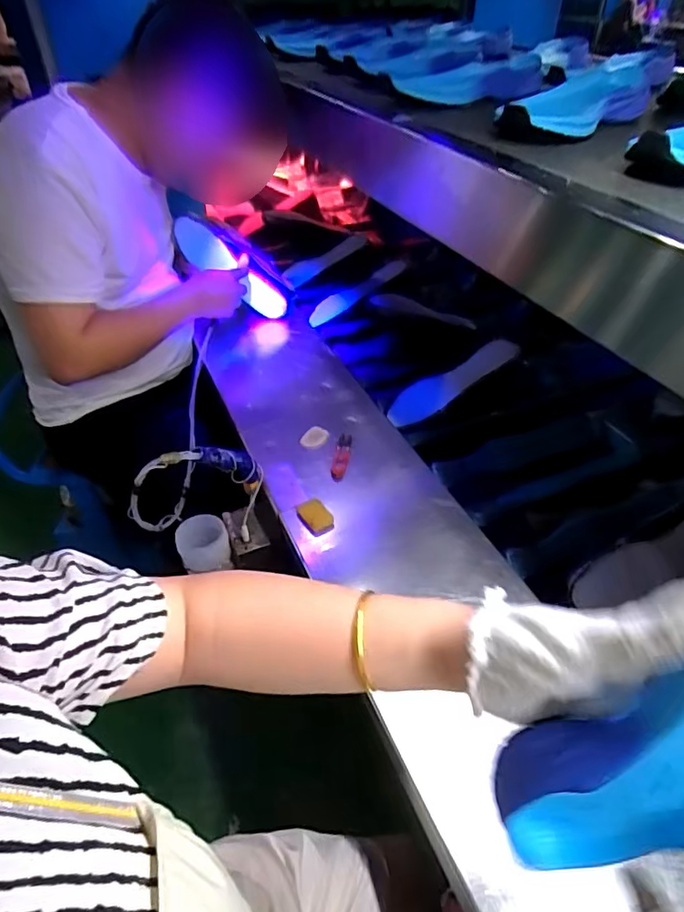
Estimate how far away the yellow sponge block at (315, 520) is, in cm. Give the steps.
Endpoints: (304, 502), (327, 533)
True size ≈ 5.2 cm
Size in pixels = √((327 - 304)² + (533 - 502)²) = 39 px
Focal length ≈ 530 px
Depth = focal length · true size / size in pixels = 530 · 5.2 / 39 = 70.7 cm
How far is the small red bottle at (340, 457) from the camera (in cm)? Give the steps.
Endpoints: (348, 434), (335, 481)
True size ≈ 7.4 cm
Size in pixels = √((348 - 335)² + (481 - 434)²) = 49 px
Depth = focal length · true size / size in pixels = 530 · 7.4 / 49 = 80.0 cm
